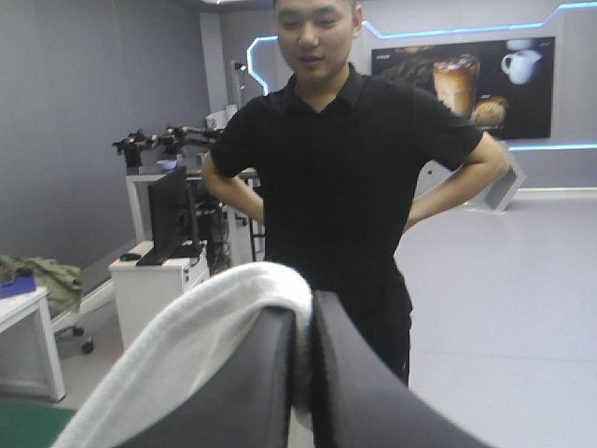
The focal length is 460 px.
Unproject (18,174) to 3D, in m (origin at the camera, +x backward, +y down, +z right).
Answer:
(-2.881, -0.175, -1.729)

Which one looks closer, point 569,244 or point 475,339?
point 475,339

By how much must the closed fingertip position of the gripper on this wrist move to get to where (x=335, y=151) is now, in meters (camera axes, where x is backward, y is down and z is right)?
(-0.823, -0.136, 0.076)

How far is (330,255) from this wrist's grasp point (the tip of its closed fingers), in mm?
913

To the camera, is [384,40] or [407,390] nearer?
[407,390]

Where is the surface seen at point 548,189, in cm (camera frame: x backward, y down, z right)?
(-503.0, -13.3, 271.9)

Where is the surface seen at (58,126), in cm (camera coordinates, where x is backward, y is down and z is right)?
(-321.6, -52.4, -165.4)

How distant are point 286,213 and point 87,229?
2953mm

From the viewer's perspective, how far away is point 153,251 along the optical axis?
2.479m

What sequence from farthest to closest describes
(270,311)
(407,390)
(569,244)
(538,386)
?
(569,244), (538,386), (270,311), (407,390)

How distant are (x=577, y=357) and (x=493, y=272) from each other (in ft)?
3.417

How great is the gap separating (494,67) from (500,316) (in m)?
3.108

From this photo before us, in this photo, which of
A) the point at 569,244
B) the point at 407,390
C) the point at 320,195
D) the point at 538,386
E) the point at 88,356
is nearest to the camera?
the point at 407,390

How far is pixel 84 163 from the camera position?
347.1cm

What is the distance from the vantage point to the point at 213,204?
322.2cm

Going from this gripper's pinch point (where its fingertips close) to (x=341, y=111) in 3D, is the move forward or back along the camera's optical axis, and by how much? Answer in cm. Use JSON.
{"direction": "forward", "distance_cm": 82.3}

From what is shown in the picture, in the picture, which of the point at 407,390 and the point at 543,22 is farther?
the point at 543,22

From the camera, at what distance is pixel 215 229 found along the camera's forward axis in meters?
3.271

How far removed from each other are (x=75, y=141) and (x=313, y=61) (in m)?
3.004

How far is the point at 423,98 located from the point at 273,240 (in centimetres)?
45.8

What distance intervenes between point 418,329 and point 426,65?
3.279 m

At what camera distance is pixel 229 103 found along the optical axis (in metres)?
5.849

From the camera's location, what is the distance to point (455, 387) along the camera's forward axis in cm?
212.8

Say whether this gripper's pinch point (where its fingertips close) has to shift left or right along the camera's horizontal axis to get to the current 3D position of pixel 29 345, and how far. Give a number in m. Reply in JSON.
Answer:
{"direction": "left", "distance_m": 1.348}

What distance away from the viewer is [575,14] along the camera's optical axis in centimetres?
462.8

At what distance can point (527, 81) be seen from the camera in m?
4.814

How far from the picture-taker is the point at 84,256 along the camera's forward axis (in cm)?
349.4
